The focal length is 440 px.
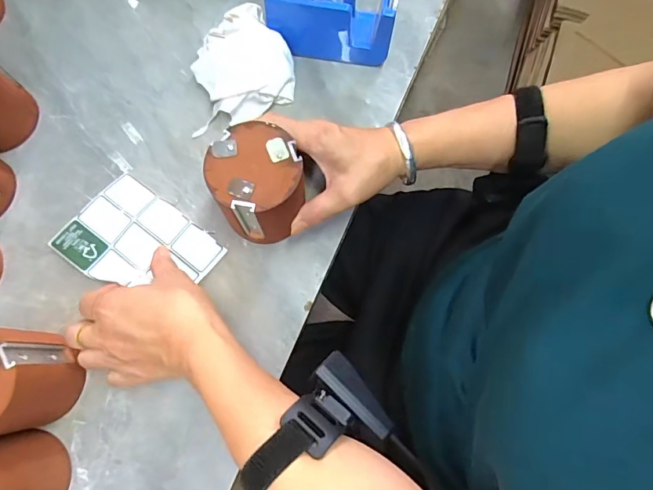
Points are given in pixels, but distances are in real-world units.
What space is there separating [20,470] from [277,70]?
1.341 feet

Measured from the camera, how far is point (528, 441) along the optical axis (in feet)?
0.698

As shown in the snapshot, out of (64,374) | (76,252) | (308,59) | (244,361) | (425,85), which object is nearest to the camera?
(244,361)

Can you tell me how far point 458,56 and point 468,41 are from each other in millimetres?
59

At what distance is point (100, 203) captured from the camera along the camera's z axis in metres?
0.433

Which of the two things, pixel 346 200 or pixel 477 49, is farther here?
pixel 477 49

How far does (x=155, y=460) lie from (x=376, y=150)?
12.96 inches

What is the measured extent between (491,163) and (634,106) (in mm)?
108

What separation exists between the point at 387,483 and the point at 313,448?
0.051 metres

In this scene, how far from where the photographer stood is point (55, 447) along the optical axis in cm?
37.9

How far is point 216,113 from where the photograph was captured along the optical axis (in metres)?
0.456

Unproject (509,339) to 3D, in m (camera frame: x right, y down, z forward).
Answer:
(0.100, 0.051, 0.250)

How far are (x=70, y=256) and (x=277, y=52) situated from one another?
288 millimetres

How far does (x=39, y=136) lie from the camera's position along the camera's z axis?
0.459 metres

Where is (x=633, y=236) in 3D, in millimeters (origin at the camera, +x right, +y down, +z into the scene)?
(136, -4, 202)

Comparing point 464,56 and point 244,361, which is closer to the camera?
point 244,361

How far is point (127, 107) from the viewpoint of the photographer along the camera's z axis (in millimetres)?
464

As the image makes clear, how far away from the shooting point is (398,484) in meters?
0.289

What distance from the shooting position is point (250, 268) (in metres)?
0.430

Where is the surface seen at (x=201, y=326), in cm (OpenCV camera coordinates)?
(-9.3, 6.0, 32.8)

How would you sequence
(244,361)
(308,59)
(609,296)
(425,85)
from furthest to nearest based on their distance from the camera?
(425,85) > (308,59) > (244,361) > (609,296)

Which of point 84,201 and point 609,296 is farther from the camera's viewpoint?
point 84,201

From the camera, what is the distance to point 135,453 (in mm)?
387
